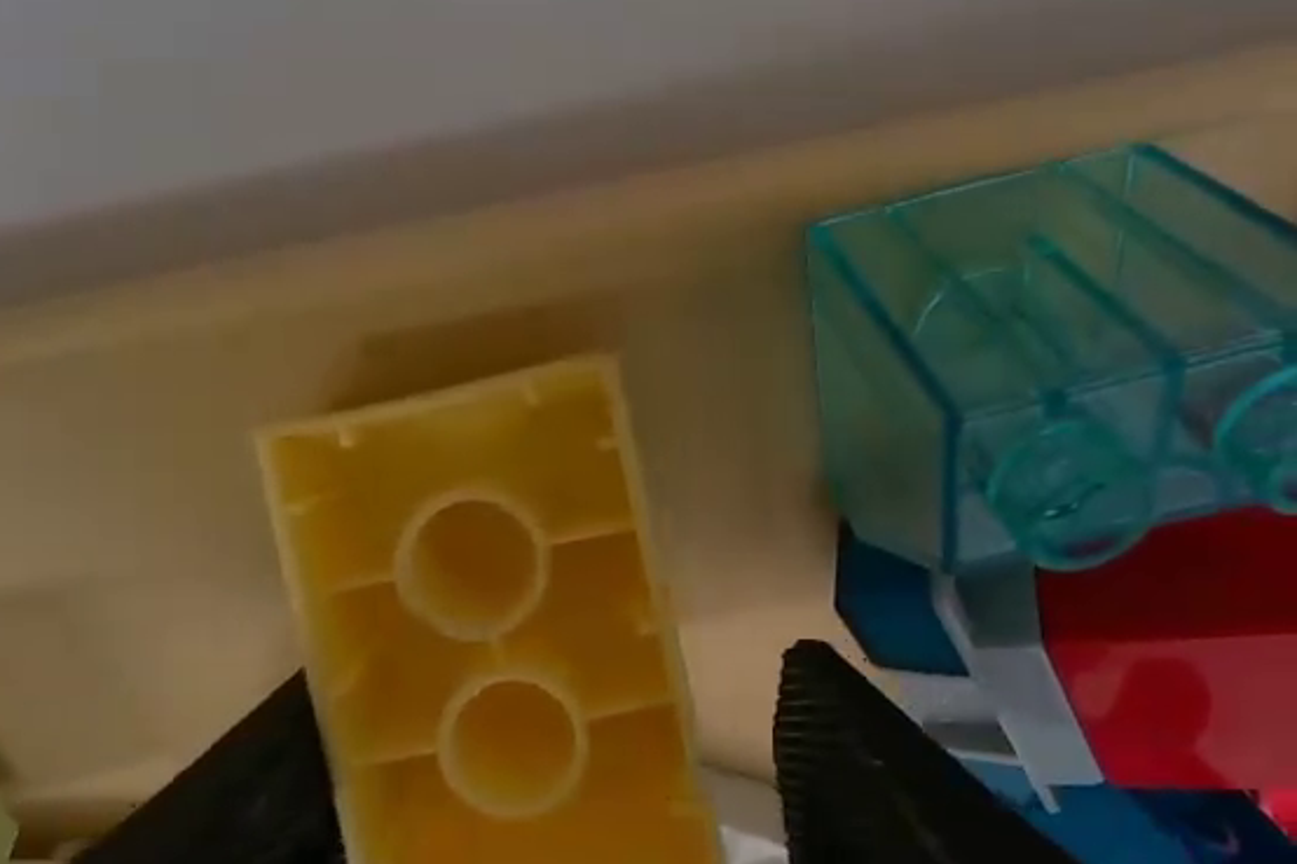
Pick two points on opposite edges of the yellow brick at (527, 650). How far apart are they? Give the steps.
True span ≈ 3.1 cm
Opposite edges: (318, 698), (667, 619)
Span in pixels = √((667 − 318)² + (698 − 619)²) = 358 px
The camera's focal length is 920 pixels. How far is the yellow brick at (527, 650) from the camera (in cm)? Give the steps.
Distance from the camera = focal length × true span / span in pixels = 920 × 3.1 / 358 = 8.0 cm
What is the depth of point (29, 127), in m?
0.07
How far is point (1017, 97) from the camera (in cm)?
8.2
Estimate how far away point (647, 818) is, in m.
0.08
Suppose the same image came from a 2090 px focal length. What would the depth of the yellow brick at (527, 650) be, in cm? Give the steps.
Distance from the camera = focal length × true span / span in pixels = 2090 × 3.1 / 358 = 18.1 cm
